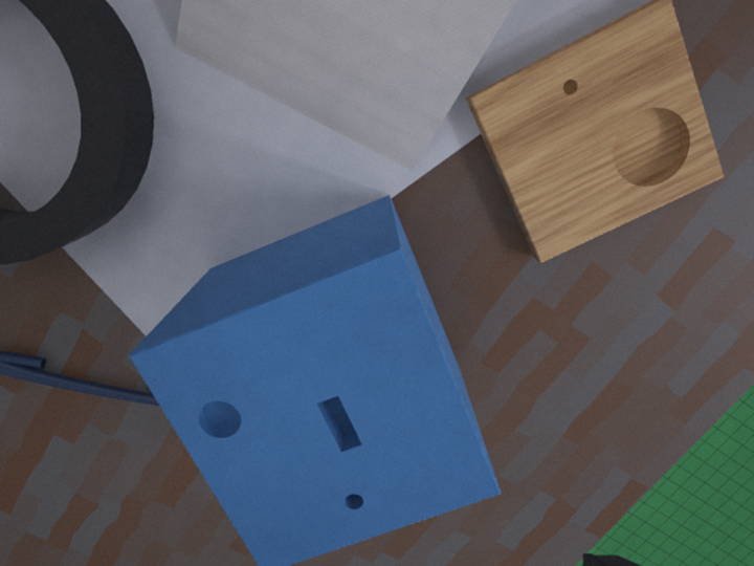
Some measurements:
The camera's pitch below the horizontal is 71°.
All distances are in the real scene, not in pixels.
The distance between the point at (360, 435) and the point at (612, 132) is 13 cm.
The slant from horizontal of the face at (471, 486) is 0°.
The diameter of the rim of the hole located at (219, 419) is 1 cm.
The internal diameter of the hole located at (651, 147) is 3 cm.
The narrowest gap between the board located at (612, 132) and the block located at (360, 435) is 4 cm.
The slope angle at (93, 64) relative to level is 0°.
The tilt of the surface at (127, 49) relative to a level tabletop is 90°.
